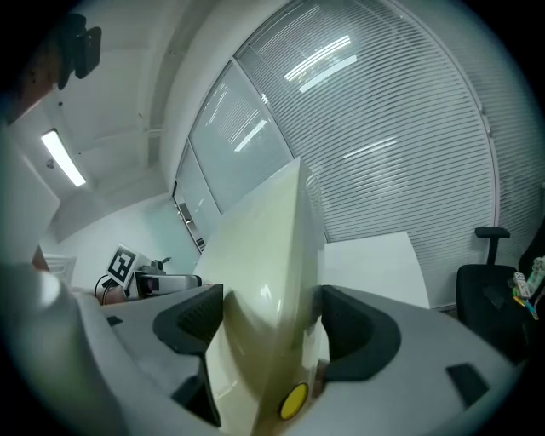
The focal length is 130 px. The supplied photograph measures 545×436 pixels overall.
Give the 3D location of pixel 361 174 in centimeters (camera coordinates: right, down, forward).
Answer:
(44.2, -22.0, 54.4)

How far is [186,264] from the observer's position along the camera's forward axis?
2476 millimetres

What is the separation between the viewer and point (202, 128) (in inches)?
43.01

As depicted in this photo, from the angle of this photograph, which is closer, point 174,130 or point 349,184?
point 349,184

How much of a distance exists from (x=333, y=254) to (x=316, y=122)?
0.703 metres

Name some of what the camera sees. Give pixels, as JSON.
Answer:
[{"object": "folder", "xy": [268, 282]}]

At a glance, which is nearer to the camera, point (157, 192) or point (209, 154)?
point (209, 154)

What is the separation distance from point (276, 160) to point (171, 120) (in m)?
2.067

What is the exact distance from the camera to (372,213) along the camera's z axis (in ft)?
1.880

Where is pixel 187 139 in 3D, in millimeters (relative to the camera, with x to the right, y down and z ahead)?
(-1067, -1003, 1296)

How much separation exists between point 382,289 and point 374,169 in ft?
1.714

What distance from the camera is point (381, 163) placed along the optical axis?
0.466 metres

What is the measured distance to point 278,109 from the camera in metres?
0.640

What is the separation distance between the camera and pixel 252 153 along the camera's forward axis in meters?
0.871

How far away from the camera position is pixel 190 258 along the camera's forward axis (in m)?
2.574

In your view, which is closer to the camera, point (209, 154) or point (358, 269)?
point (358, 269)

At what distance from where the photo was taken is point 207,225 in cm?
178.1

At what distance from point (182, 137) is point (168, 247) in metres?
2.222
